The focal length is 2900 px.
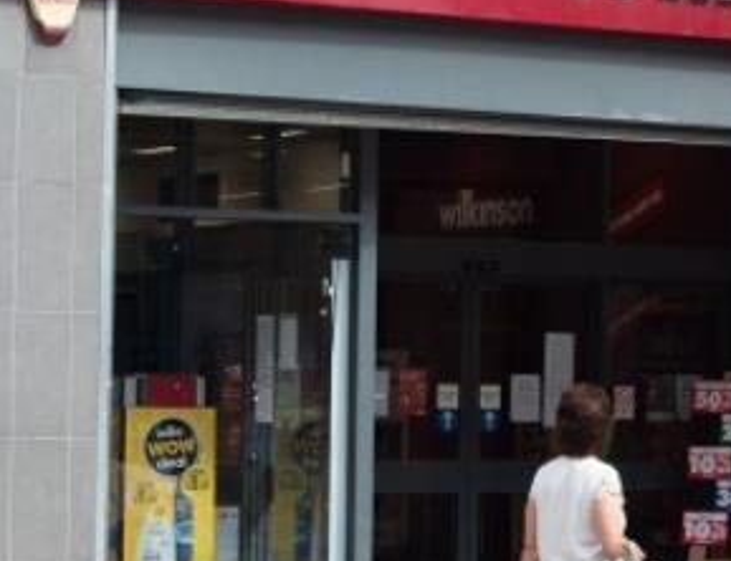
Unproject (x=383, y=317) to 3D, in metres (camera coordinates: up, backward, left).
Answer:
(-0.24, -19.25, -0.12)

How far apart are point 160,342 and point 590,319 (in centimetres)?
493

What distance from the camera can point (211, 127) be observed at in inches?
622

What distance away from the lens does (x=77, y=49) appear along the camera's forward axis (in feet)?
48.6

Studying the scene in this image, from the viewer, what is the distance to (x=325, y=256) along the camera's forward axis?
1632 cm

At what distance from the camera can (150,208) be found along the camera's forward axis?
51.2 feet

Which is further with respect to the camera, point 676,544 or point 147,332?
point 676,544

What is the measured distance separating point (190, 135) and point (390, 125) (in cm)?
111

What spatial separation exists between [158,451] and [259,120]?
1.89 meters

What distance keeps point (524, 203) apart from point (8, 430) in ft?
19.9

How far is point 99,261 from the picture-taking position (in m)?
14.9

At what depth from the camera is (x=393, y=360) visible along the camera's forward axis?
19252 millimetres

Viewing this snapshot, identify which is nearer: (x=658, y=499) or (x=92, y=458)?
(x=92, y=458)

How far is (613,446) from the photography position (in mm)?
20031

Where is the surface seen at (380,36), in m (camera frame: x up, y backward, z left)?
(1.33, -15.77, -0.08)

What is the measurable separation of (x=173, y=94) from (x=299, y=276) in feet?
4.97

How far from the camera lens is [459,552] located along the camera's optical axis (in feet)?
63.0

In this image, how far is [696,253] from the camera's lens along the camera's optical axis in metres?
20.3

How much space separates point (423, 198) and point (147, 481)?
4.34 metres

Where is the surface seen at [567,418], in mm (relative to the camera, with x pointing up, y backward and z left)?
(-544, -11507, -798)

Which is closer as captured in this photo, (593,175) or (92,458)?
(92,458)
